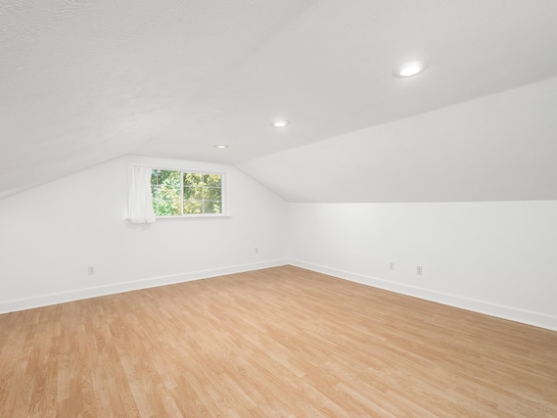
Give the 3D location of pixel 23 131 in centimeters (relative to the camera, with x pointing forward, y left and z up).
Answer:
(121, 107, 33)

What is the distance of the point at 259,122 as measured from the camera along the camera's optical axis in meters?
2.78

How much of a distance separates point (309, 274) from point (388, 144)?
3.03 m

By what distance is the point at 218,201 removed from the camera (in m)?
5.40

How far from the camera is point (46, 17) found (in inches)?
20.8

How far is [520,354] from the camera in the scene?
227cm

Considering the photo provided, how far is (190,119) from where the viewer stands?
2.67 m

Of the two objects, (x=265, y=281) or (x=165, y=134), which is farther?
(x=265, y=281)

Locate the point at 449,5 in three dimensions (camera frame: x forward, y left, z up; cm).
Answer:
(114, -72, 85)

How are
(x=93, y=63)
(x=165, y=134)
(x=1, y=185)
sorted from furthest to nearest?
1. (x=165, y=134)
2. (x=1, y=185)
3. (x=93, y=63)

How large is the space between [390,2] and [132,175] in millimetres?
4193

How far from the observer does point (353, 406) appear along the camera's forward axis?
68.7 inches

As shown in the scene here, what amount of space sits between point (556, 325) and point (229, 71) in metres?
3.80

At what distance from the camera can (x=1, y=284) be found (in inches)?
138

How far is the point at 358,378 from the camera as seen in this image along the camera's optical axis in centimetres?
203

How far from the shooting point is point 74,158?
2586 mm

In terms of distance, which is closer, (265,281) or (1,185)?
(1,185)

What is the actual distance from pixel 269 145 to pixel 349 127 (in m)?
1.21

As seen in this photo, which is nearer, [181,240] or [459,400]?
[459,400]

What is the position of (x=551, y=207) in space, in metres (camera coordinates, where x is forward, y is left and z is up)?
(2.73, -2.78, 0.02)

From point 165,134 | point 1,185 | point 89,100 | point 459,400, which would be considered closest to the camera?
point 89,100

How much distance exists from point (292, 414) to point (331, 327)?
1.32 meters

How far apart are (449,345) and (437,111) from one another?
2086mm
